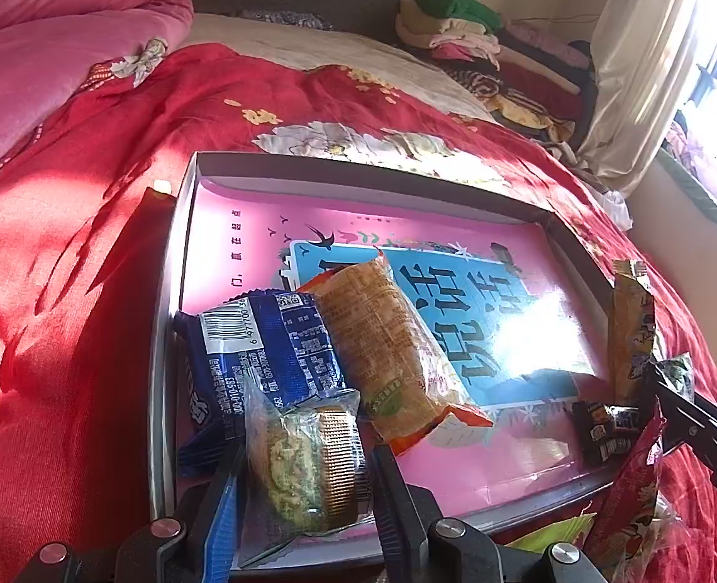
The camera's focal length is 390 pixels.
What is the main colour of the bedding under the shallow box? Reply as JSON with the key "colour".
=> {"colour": "red"}
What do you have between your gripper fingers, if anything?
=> A round snack in a clear wrapper is between my fingers.
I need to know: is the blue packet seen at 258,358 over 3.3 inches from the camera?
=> yes
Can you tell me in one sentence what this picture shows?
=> Several wrapped snacks lie in and around a shallow box on a bed, with gripper fingers reaching in from the bottom edge.
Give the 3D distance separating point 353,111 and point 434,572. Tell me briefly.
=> roughly 18.8 inches
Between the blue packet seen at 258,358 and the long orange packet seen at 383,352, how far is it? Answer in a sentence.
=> They're about 2.0 inches apart.
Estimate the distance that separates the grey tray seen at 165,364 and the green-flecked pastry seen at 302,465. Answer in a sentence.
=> The distance is about 2.5 inches.
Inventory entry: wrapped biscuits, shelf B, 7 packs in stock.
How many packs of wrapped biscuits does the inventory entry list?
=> 7 packs
